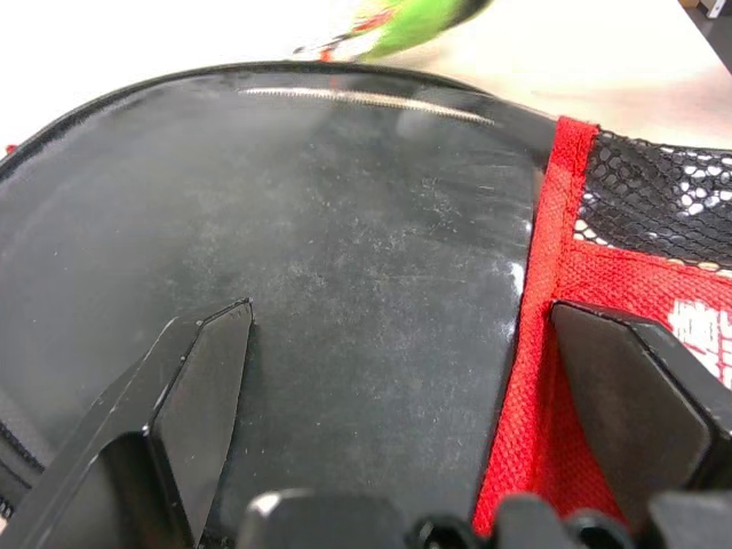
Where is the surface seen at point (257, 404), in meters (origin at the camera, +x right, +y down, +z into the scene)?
(-0.024, 0.029, 0.101)

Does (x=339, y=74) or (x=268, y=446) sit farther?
(x=339, y=74)

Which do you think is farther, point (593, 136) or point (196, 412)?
point (593, 136)

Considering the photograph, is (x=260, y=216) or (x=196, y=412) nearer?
(x=196, y=412)

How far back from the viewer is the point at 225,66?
0.193m

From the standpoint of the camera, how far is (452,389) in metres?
0.101

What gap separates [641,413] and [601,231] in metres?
0.065

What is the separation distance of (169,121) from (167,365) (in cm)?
13.2

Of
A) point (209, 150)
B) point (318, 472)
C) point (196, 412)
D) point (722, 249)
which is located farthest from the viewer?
point (209, 150)

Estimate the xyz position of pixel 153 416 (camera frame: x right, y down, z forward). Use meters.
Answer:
(-0.028, 0.019, 0.061)

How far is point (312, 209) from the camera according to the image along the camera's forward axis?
139mm

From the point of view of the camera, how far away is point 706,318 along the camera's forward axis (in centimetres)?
10.1

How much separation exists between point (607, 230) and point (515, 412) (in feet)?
0.204

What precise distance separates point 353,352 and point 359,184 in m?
0.061

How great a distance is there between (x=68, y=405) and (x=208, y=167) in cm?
8.6

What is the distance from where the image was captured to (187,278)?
0.407ft

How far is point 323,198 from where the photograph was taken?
14.2cm

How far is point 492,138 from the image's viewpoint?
0.504ft

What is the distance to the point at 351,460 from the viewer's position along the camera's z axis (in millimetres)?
94

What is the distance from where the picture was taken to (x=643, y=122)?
6.99 inches

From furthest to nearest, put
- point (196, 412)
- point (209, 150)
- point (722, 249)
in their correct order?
1. point (209, 150)
2. point (722, 249)
3. point (196, 412)

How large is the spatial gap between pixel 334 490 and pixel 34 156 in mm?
152

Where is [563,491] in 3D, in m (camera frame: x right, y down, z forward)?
(0.039, 0.042, 0.087)
